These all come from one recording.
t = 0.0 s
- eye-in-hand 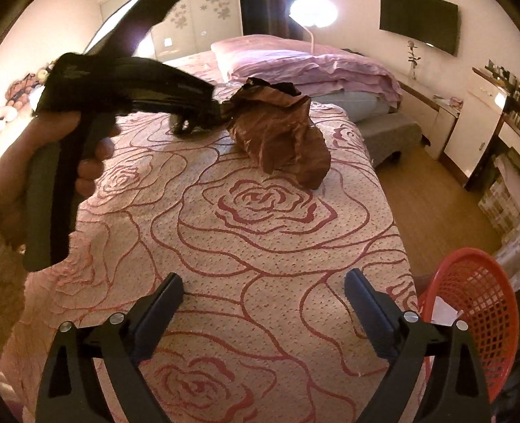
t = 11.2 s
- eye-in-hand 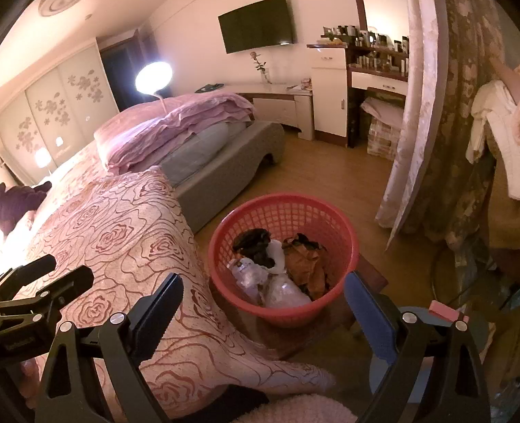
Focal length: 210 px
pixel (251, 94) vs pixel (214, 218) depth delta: 580 millimeters
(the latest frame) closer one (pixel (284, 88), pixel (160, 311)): Pixel (160, 311)
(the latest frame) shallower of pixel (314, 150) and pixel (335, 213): Pixel (335, 213)
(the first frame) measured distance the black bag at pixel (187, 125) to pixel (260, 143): 108 millimeters
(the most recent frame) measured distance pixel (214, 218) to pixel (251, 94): 1259 millimeters
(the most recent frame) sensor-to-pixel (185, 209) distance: 983 millimeters
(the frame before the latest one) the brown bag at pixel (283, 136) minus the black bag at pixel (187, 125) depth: -65 millimeters
